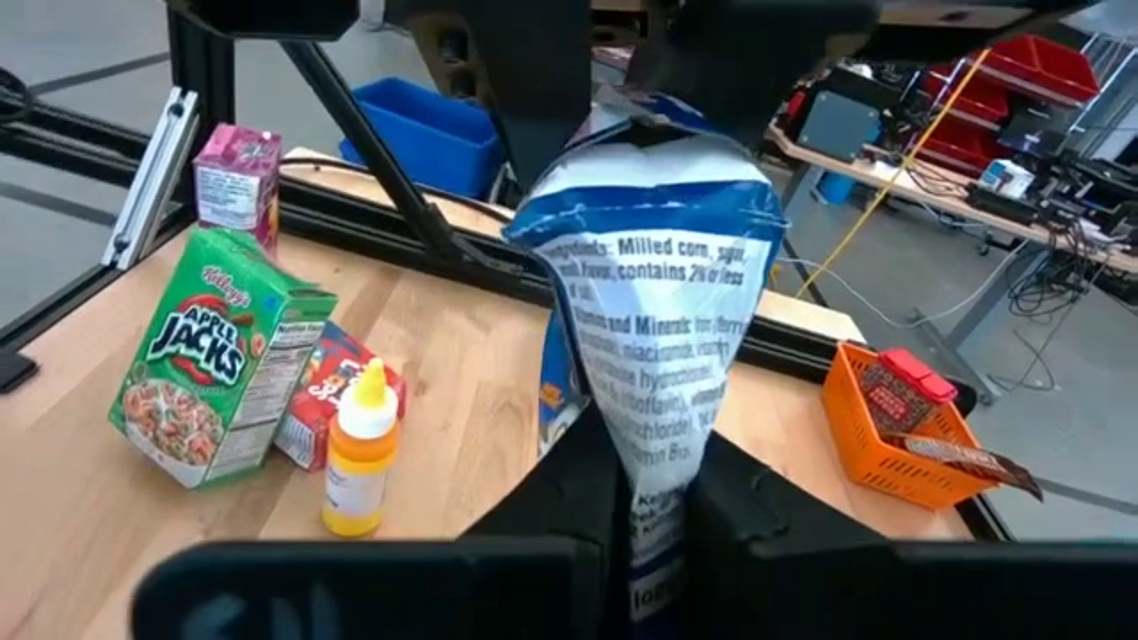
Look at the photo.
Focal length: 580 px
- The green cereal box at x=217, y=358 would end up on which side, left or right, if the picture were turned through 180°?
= right
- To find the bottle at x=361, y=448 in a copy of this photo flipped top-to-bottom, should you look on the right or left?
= left
